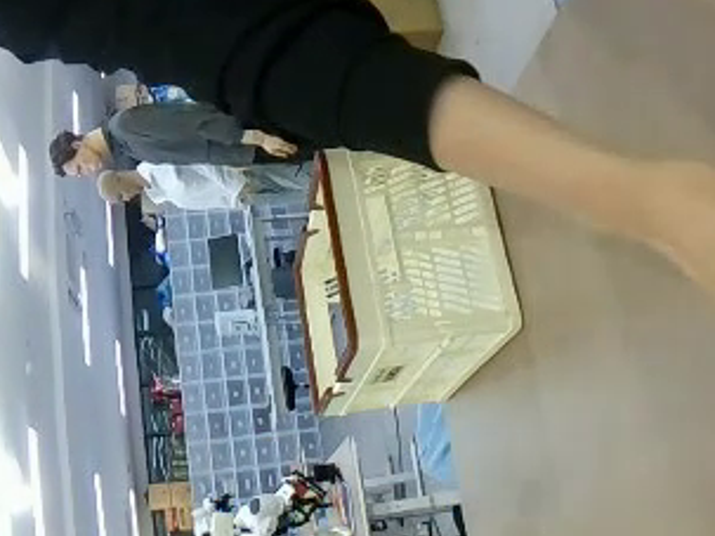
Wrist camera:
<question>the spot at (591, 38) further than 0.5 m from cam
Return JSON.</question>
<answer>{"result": true}</answer>
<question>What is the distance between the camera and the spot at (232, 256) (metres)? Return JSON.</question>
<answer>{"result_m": 5.89}</answer>
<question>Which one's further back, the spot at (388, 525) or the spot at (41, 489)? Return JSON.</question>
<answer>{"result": "spot at (41, 489)"}</answer>
